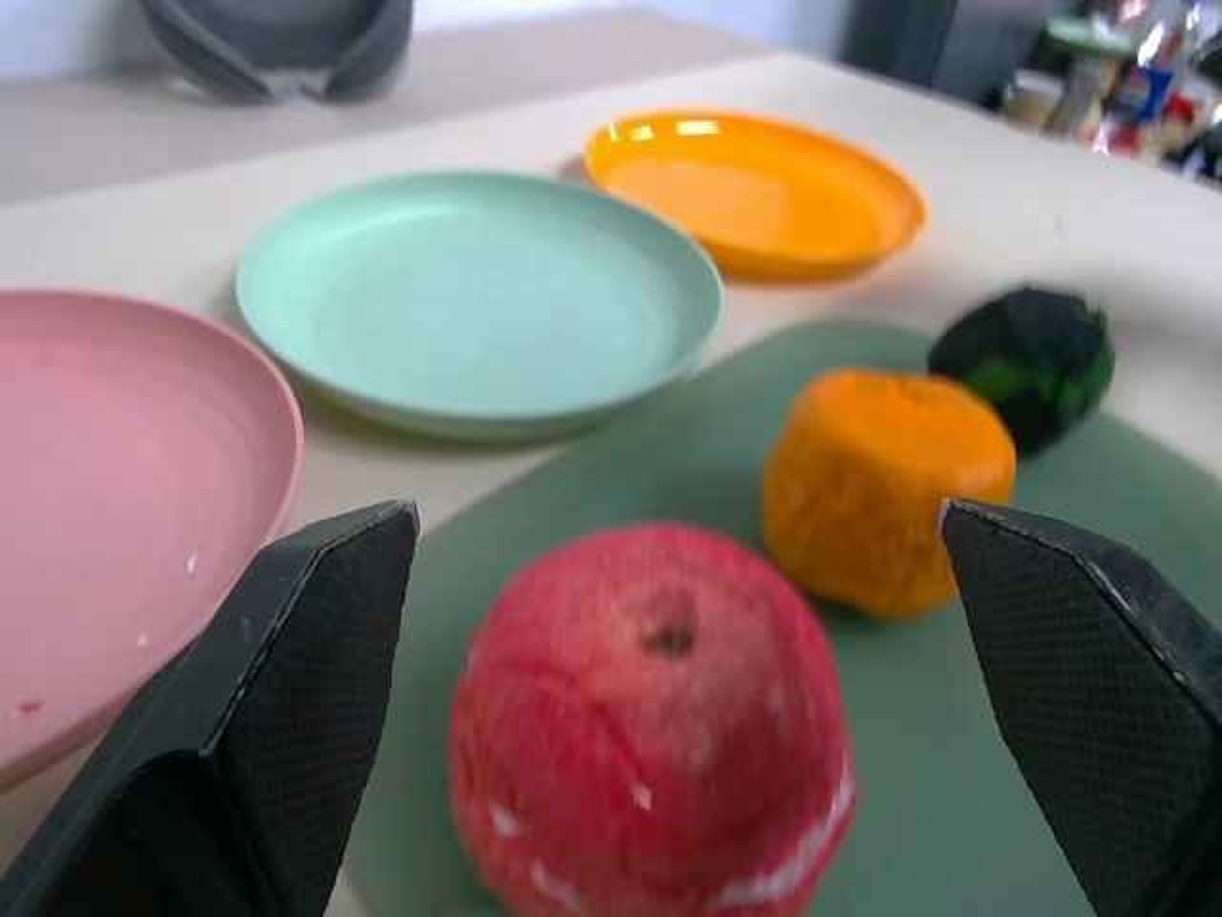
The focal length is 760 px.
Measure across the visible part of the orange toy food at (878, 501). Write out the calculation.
Real span ~ 7.1 cm
Edge pixels: (835, 598), (935, 377)
Span in pixels = sqrt((935 - 835)**2 + (598 - 377)**2) = 243 px
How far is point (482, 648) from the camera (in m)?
0.13
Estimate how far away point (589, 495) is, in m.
0.24
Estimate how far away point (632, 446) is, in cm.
26.6
